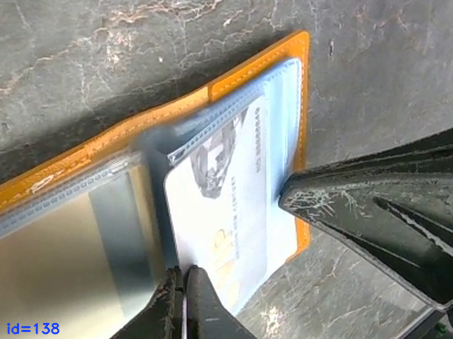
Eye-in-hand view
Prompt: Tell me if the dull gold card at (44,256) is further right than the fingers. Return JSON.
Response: {"value": false}

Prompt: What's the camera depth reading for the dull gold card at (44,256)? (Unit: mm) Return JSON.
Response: {"value_mm": 120}

